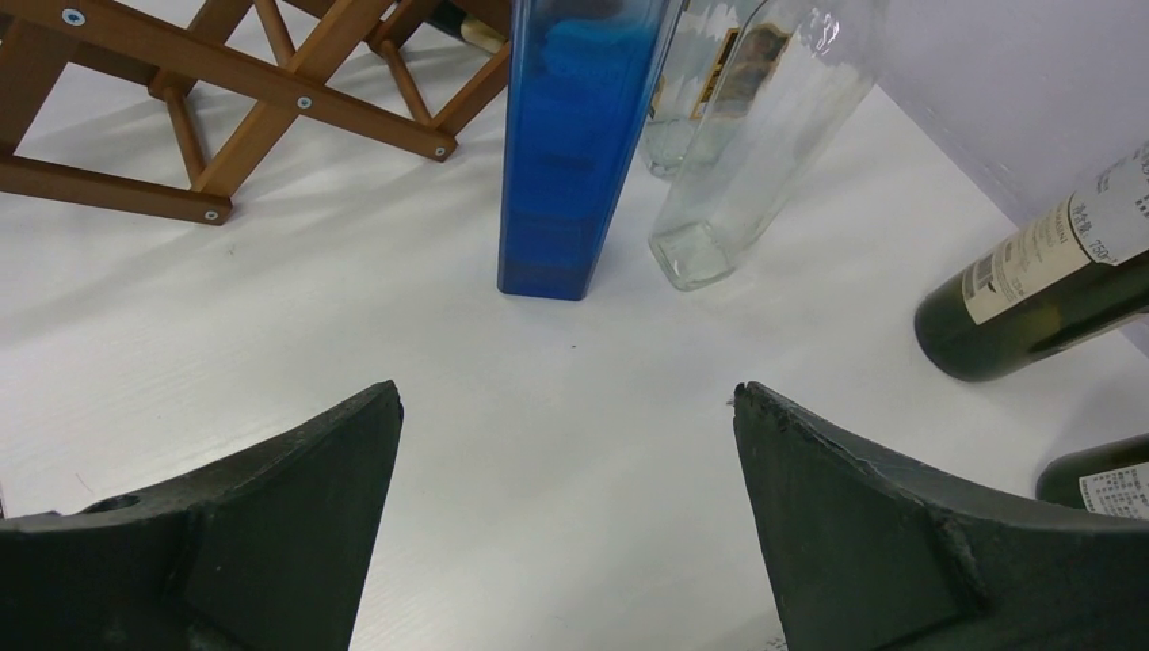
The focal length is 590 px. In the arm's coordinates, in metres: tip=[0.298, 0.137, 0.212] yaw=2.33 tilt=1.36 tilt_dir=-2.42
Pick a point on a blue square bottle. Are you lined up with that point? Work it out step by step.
Blue square bottle: at (588, 50)
Spot straight below the gripper: (509, 519)
Error right in the picture ≈ 0.010 m
Error up in the picture ≈ 0.138 m
Picture right, in the arm's axes = (cos(yaw), sin(yaw)) = (cos(2.33), sin(2.33)) = (-0.688, 0.725)
Picture up, in the arm's axes = (-sin(yaw), cos(yaw)) = (-0.725, -0.688)
Move = error right * picture right + error up * picture up = 0.010 * (-0.688, 0.725) + 0.138 * (-0.725, -0.688) = (-0.107, -0.088) m
Goal = tip + move = (0.298, 0.137) + (-0.107, -0.088) = (0.191, 0.049) m
Length of the move = sqrt((-0.107)^2 + (-0.088)^2) = 0.139 m
Lined up (within 0.02 m)? 0.139 >= 0.02, so no
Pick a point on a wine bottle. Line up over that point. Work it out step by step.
Wine bottle: at (1095, 480)
Spot straight below the gripper: (509, 519)
Error right in the picture ≈ 0.337 m
Error up in the picture ≈ 0.021 m
Picture right, in the arm's axes = (cos(yaw), sin(yaw)) = (cos(2.33), sin(2.33)) = (-0.688, 0.725)
Picture up, in the arm's axes = (-sin(yaw), cos(yaw)) = (-0.725, -0.688)
Move = error right * picture right + error up * picture up = 0.337 * (-0.688, 0.725) + 0.021 * (-0.725, -0.688) = (-0.247, 0.230) m
Goal = tip + move = (0.298, 0.137) + (-0.247, 0.230) = (0.051, 0.367) m
Length of the move = sqrt((-0.247)^2 + 0.230^2) = 0.338 m
Lined up already (within 0.02 m)? 0.338 >= 0.02, so no
